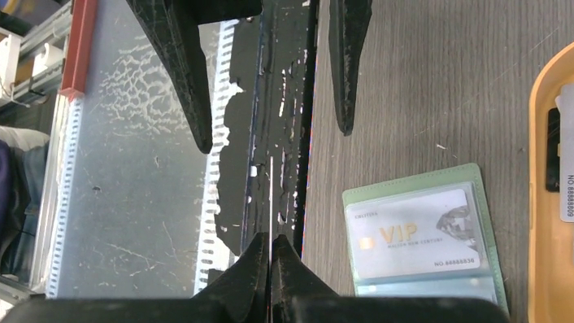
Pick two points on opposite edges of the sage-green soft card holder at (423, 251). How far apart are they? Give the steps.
True size ≈ 10.0 cm
Opposite edges: (351, 262), (494, 236)
Size in pixels = √((494 - 351)² + (262 - 236)²) = 145 px
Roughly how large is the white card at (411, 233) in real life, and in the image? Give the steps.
True size ≈ 9.0 cm
Opposite edges: (350, 240), (478, 227)
Size in pixels = √((478 - 350)² + (240 - 227)²) = 129 px
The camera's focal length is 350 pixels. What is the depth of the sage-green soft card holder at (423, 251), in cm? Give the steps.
Distance from the camera = focal length · true size / size in pixels = 350 · 10.0 / 145 = 24.1 cm
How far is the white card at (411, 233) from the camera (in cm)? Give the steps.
Distance from the camera = focal length · true size / size in pixels = 350 · 9.0 / 129 = 24.4 cm
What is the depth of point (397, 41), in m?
0.293
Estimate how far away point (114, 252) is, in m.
0.498
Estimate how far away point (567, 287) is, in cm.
20.5
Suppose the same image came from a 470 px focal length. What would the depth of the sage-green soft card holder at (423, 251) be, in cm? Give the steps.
Distance from the camera = focal length · true size / size in pixels = 470 · 10.0 / 145 = 32.4 cm
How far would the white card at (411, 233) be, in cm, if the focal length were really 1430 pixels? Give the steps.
Distance from the camera = focal length · true size / size in pixels = 1430 · 9.0 / 129 = 99.8 cm
